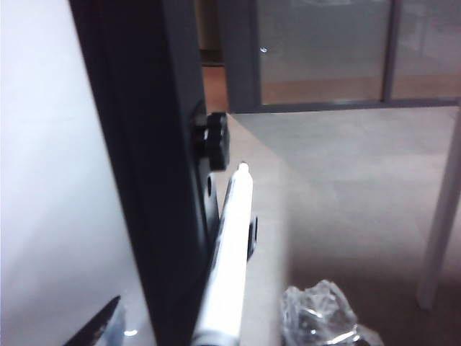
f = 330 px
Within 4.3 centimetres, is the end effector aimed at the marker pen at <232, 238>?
yes

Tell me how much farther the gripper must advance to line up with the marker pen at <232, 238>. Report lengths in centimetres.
4.4 centimetres from the fingertips.

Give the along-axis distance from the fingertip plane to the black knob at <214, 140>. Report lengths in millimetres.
Roughly 44 millimetres.

